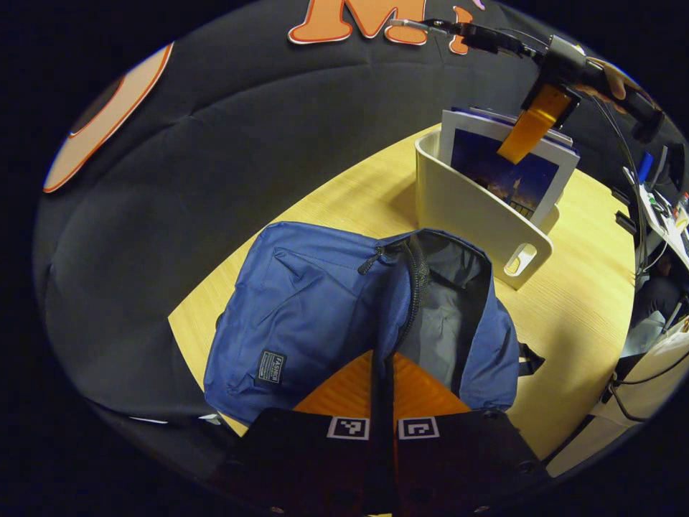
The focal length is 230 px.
If I'm looking through this camera, how far away is the spot at pixel column 526, row 124?
Roughly 13.3 cm.
Figure out whether the spot at pixel column 280, row 144 or the spot at pixel column 547, row 166 is nearer the camera.
The spot at pixel column 547, row 166.
Find how much deeper the spot at pixel column 398, row 177 is than the spot at pixel column 370, row 367 in this image.
Roughly 38.9 cm.
The spot at pixel column 251, row 114 — depth?
Roughly 26.2 cm.
Does the spot at pixel column 433, row 132 fall at a range of less than 16 cm from the camera? Reply YES or NO.
NO.
